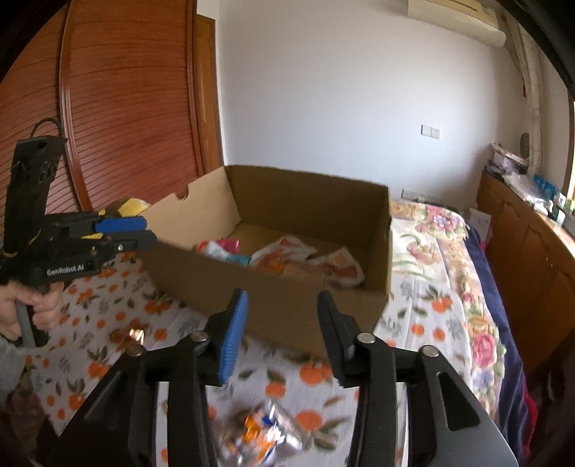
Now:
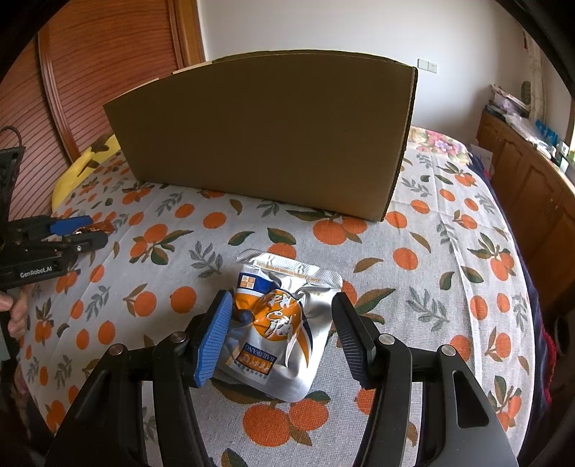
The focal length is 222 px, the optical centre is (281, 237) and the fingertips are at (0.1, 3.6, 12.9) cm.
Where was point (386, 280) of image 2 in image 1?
[345, 412]
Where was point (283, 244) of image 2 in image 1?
[276, 384]
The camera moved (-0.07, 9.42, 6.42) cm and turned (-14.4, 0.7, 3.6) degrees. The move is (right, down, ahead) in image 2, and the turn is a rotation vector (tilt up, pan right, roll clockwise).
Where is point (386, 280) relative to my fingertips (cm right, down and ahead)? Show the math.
Match in image 1: (345, 412)
Lens distortion: too large to triangulate
Depth by eye ≈ 13.6 cm
Right of the camera ≈ 7.1 cm
Down from the camera ≈ 2.9 cm
Offset = (right, down, depth) − fingertips = (7.1, 2.9, 13.6) − (0.1, 3.6, 12.9) = (7.0, -0.7, 0.7) cm
If I closed now, would that point be between the fingertips? no
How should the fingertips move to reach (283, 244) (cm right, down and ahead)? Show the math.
Match in image 1: (276, 384)
Lens distortion: too large to triangulate
Depth by eye ≈ 16.3 cm
Right of the camera = (x − centre x) × depth ÷ focal length = (283 − 281) × 16.3 ÷ 222 = 0.1 cm
Down from the camera = (y − centre y) × depth ÷ focal length = (244 − 237) × 16.3 ÷ 222 = 0.5 cm
Offset = (right, down, depth) − fingertips = (0.1, 0.5, 16.3) − (0.1, 3.6, 12.9) = (0.0, -3.1, 3.4) cm
If I closed now, would that point be between the fingertips? no
